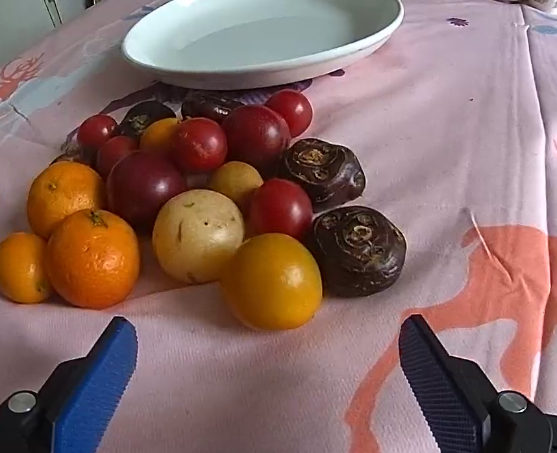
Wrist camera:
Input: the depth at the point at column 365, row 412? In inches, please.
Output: 4.9 in
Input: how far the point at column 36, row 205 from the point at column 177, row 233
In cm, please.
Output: 8.3 cm
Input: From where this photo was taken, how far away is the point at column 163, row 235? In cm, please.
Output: 16.3 cm
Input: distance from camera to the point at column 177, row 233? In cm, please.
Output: 16.1 cm
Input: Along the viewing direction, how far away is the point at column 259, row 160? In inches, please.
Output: 8.0 in
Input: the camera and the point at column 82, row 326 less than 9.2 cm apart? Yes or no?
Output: no
